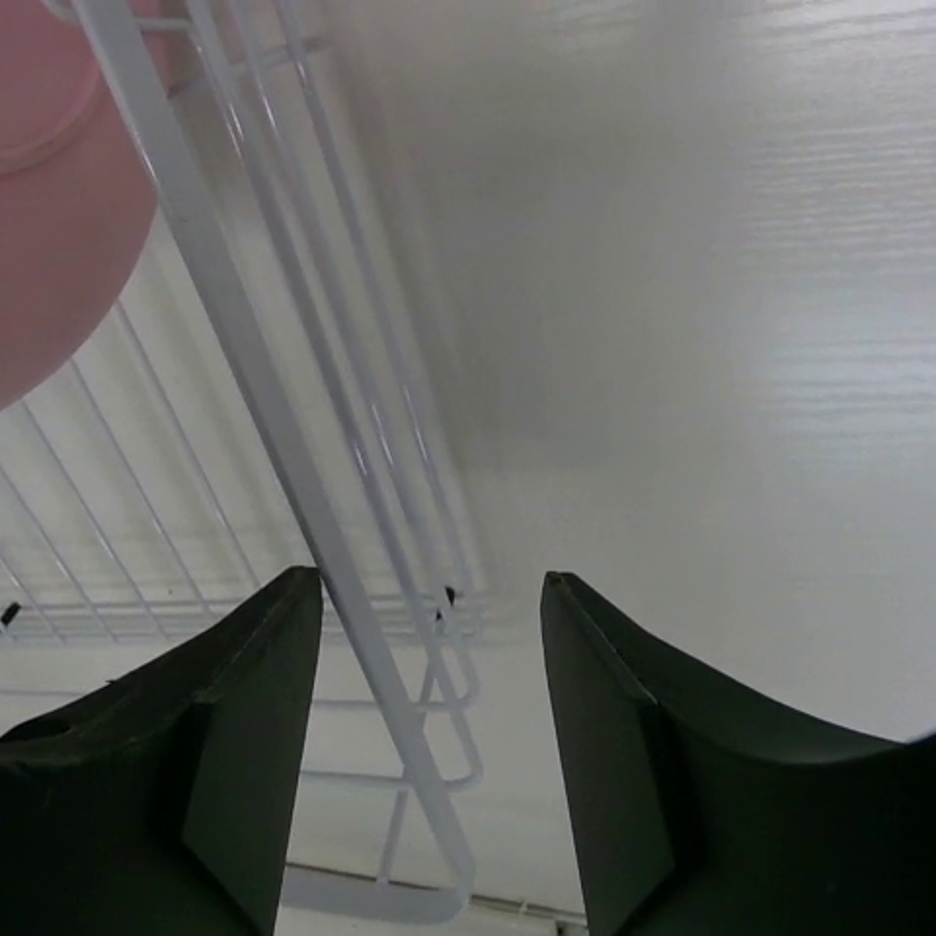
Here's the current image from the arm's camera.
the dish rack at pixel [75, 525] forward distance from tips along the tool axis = 12.6 cm.
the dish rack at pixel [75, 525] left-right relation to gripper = Left.
